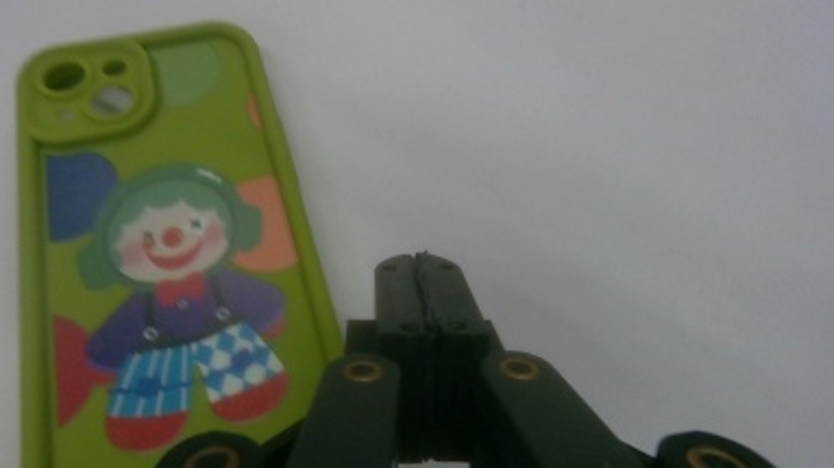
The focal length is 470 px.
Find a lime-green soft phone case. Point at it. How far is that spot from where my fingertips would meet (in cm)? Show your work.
Where the fingertips would meet: pixel (408, 297), depth ~ 11.2 cm
Lime-green soft phone case: pixel (181, 331), depth ~ 11.7 cm
Ahead = object depth - fingertip depth = 11.7 - 11.2 = 0.5 cm
Right of the fingertips ~ -5.6 cm
Down from the fingertips ~ 0.9 cm
Total distance = sqrt(ahead**2 + right**2 + down**2) = sqrt(0.5**2 + (-5.6)**2 + 0.9**2) = 5.7 cm
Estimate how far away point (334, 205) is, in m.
0.15
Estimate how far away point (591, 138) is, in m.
0.16
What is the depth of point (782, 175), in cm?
15.7
